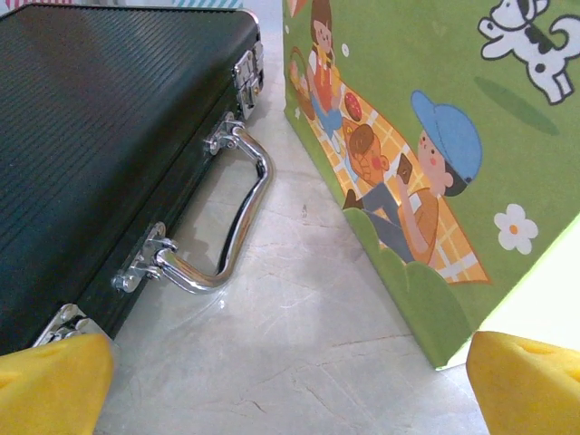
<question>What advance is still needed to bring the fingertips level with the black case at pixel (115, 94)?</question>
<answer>That'd be 0.124m.</answer>
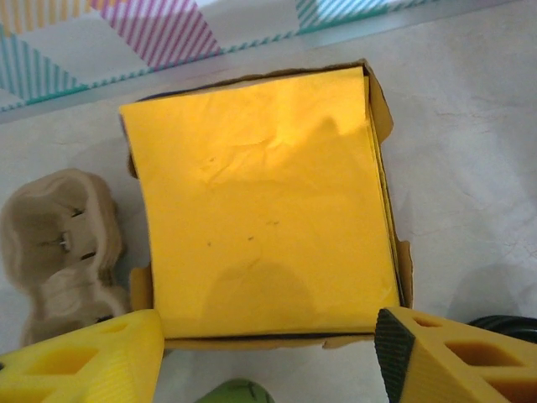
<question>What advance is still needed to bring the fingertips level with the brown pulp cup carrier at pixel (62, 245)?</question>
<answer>That'd be 0.204m.</answer>
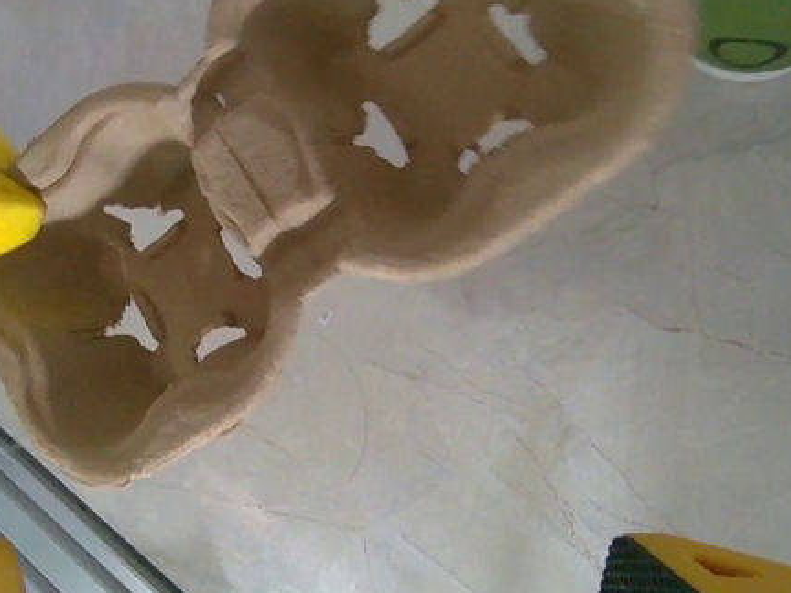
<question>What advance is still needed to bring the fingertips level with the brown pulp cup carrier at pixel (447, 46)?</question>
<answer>That'd be 0.149m.</answer>
